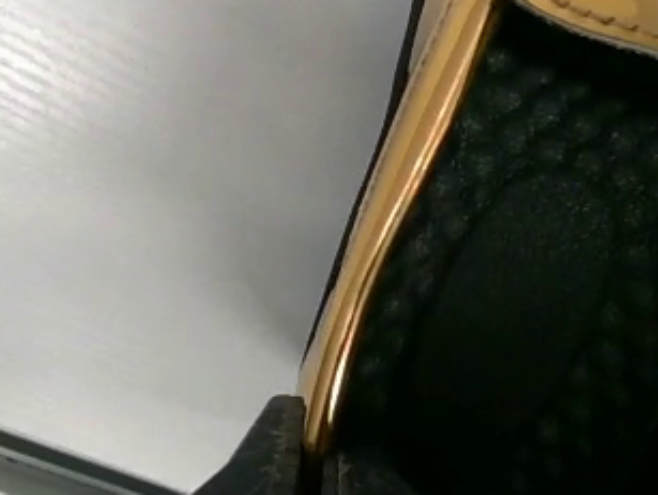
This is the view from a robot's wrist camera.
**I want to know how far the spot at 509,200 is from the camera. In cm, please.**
15.9 centimetres

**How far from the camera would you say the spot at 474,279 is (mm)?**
158 millimetres

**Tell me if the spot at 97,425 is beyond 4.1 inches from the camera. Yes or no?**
Yes

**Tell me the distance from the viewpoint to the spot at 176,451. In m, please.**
0.238 metres

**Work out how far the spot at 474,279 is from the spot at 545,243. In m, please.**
0.016 metres

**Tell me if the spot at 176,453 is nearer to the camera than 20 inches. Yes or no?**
Yes

